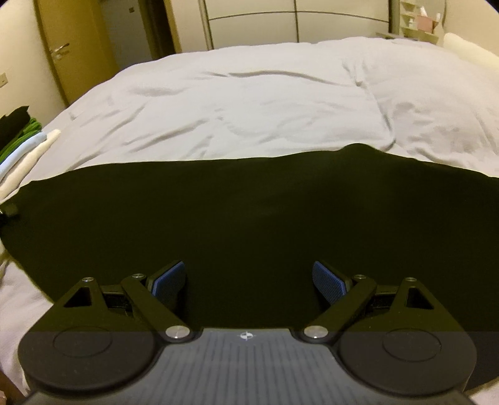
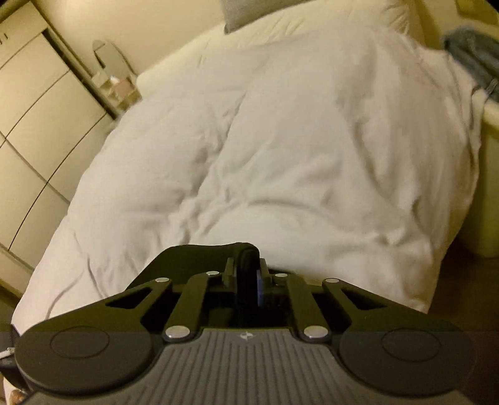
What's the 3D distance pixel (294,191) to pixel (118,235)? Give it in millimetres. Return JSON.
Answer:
{"result_mm": 359}
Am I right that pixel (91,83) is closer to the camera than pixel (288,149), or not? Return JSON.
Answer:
{"result": false}
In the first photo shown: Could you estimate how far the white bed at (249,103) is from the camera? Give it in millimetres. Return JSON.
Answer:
{"result_mm": 381}
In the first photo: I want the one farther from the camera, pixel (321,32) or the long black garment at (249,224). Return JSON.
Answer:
{"result": "pixel (321,32)"}
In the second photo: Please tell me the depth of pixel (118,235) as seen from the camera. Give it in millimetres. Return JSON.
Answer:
{"result_mm": 429}
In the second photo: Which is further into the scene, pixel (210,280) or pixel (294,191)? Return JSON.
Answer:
{"result": "pixel (294,191)"}
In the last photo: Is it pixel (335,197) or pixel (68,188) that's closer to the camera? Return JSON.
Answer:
{"result": "pixel (335,197)"}
